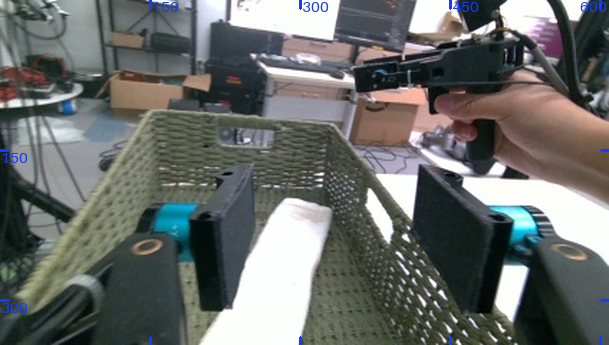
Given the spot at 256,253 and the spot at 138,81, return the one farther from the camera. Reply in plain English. the spot at 138,81
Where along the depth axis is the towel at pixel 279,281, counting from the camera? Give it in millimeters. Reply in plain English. The towel at pixel 279,281 sits about 309 millimetres away.
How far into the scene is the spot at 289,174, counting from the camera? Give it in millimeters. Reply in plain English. 496 millimetres, roughly.
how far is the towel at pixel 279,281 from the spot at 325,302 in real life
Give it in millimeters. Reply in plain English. I get 54 millimetres.
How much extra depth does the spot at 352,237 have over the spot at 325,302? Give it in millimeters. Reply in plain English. Roughly 70 millimetres farther from the camera.
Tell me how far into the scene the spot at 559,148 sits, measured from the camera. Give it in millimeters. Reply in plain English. Roughly 231 millimetres.
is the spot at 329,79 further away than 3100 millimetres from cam No.
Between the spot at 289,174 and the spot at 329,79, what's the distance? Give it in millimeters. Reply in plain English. The distance is about 1182 millimetres.
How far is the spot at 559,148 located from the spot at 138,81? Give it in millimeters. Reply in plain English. I'd say 2838 millimetres.
